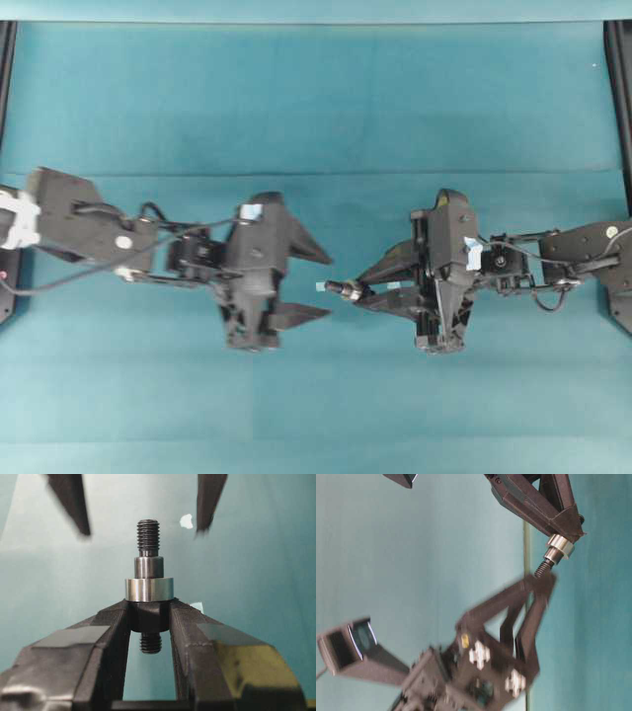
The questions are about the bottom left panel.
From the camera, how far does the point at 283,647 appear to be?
231 millimetres

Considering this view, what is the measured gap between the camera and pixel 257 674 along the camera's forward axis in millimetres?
66

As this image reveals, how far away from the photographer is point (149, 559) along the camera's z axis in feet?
0.496

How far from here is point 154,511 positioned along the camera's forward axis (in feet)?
0.998

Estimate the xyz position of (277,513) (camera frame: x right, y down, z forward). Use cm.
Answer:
(10.9, -7.5, 28.6)

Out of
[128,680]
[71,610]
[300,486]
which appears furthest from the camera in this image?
[300,486]

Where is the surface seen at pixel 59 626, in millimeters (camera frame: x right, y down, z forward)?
(-78, 24, 260)

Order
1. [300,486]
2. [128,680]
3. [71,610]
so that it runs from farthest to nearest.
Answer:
1. [300,486]
2. [71,610]
3. [128,680]

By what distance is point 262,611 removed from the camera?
245mm

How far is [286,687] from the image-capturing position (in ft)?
0.204

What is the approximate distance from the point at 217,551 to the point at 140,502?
0.305 feet

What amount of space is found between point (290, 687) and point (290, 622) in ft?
0.630

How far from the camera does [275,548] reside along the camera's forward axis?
270 mm

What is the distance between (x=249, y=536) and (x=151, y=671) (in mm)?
144

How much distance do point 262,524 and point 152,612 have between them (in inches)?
7.06

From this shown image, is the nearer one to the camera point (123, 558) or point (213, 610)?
point (213, 610)

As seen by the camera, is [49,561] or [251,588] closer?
[251,588]

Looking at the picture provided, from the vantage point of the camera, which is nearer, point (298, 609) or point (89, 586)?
point (298, 609)

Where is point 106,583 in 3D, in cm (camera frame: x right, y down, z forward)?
(-4.2, -1.1, 27.3)

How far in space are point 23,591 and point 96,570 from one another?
6.6 cm

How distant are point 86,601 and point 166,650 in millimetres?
80

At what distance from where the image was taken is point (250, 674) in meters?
0.066

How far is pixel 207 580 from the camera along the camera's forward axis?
0.264 meters
